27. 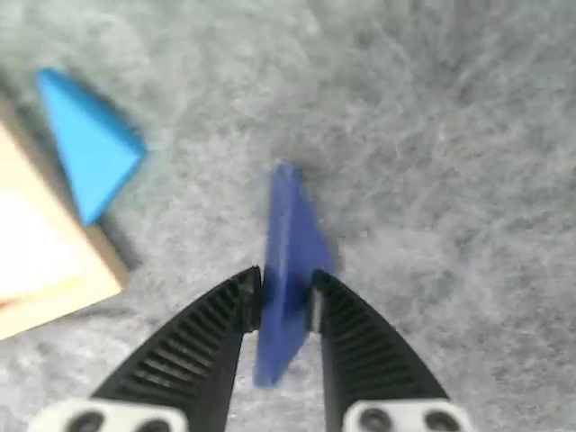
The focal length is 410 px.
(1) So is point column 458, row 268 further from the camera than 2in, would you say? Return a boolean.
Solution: true
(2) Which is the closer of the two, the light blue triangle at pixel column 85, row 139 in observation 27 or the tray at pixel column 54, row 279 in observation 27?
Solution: light blue triangle
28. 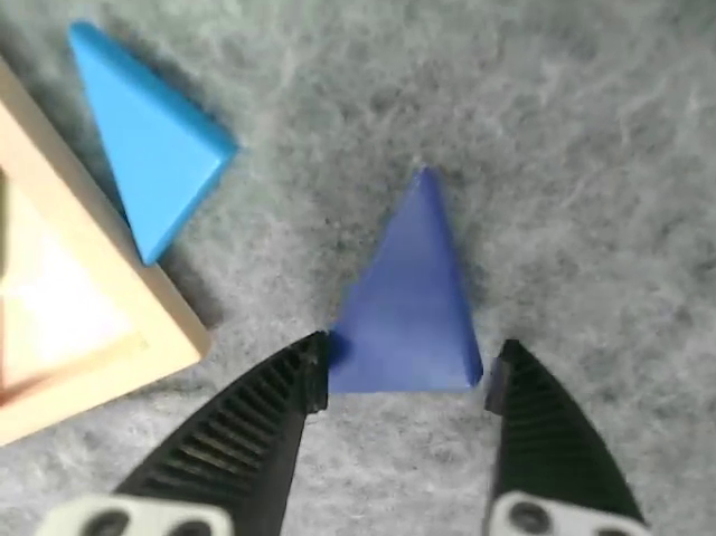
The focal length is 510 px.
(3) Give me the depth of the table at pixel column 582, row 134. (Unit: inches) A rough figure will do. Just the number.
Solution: 4
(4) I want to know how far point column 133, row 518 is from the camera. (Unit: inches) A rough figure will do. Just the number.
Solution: 3
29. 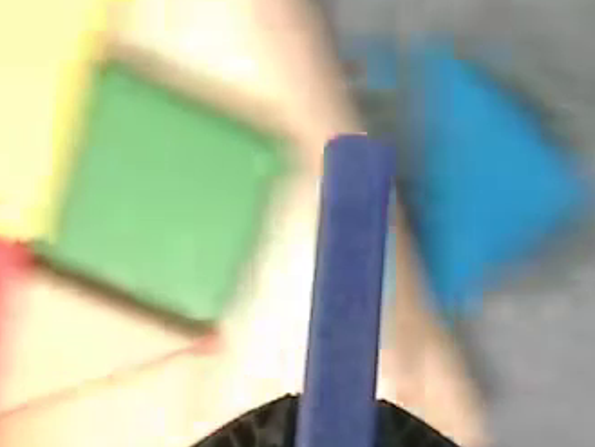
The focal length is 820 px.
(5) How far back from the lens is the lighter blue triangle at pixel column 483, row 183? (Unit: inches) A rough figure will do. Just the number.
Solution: 6
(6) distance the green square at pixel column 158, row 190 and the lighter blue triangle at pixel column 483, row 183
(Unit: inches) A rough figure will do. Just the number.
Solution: 2
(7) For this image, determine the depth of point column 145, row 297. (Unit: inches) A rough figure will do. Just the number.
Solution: 6
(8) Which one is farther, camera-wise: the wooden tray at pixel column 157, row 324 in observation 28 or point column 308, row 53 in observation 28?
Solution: wooden tray at pixel column 157, row 324 in observation 28
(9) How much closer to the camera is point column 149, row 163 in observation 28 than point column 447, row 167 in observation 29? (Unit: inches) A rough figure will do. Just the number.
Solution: 2
